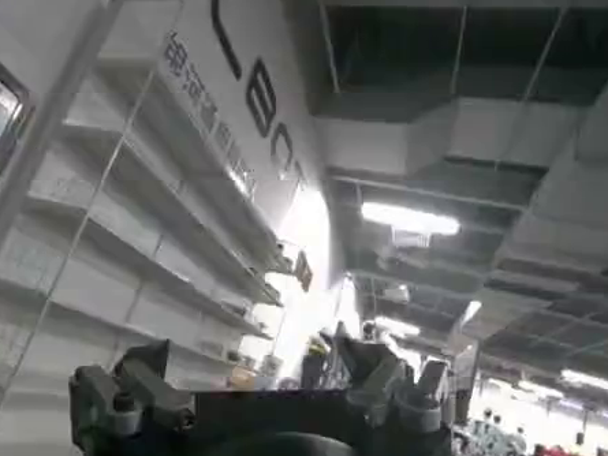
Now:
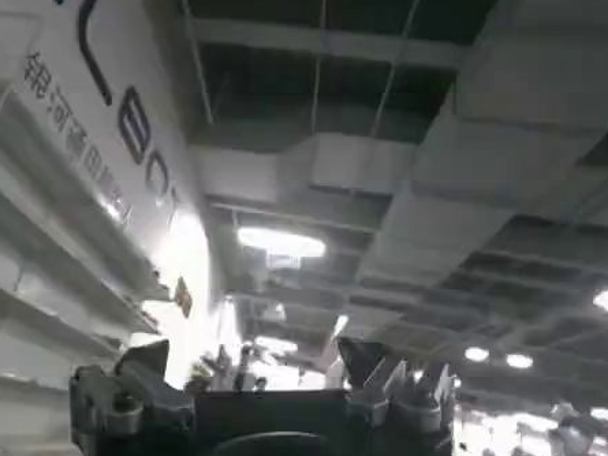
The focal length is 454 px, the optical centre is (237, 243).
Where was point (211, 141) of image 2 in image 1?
[337, 112]
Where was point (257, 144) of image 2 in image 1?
[387, 113]
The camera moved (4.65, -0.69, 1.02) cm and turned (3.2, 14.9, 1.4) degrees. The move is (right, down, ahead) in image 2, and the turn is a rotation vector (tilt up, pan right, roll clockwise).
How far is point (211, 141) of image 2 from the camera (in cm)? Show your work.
In image 1: (337, 112)
Lens distortion: small
With the camera's turn undone = (337, 112) rotated by (-3.2, -14.9, -1.4) degrees = (214, 141)
Parallax in x = 214 - 211 = 3 px, too small to triangulate
Estimated depth ≈ 499.6 cm
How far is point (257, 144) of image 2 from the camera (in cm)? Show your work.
In image 1: (387, 113)
Lens distortion: small
With the camera's turn undone = (387, 113) rotated by (-3.2, -14.9, -1.4) degrees = (260, 144)
Parallax in x = 260 - 257 = 3 px, too small to triangulate
Estimated depth ≈ 484.4 cm
